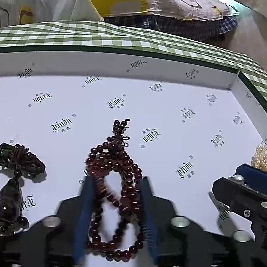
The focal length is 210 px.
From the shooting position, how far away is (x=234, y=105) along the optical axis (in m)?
0.25

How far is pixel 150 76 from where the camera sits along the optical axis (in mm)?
237

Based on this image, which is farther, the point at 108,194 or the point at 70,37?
the point at 70,37

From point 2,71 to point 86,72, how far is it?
0.10 m

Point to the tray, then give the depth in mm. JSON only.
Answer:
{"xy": [110, 64], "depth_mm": 217}

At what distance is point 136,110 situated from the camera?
196 millimetres

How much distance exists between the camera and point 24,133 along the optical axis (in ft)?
0.49

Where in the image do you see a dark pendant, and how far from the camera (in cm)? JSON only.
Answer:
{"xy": [8, 201], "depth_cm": 10.1}

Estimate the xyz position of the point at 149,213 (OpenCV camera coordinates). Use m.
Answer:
(0.008, 0.036, 0.087)

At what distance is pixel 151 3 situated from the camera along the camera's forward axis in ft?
1.61

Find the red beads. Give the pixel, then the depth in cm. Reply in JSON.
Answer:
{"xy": [113, 201], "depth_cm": 12.9}

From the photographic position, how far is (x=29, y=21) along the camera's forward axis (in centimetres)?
46.1

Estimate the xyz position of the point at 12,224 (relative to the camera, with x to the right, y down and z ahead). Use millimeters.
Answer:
(-71, 54, 98)

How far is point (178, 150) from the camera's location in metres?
0.17

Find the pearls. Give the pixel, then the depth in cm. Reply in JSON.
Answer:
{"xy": [265, 159], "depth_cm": 17.3}

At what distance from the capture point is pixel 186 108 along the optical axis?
21.8 centimetres

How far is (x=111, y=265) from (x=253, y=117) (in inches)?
9.20

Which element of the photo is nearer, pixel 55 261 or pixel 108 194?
pixel 55 261

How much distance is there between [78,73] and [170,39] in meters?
0.30

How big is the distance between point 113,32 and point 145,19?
210 mm
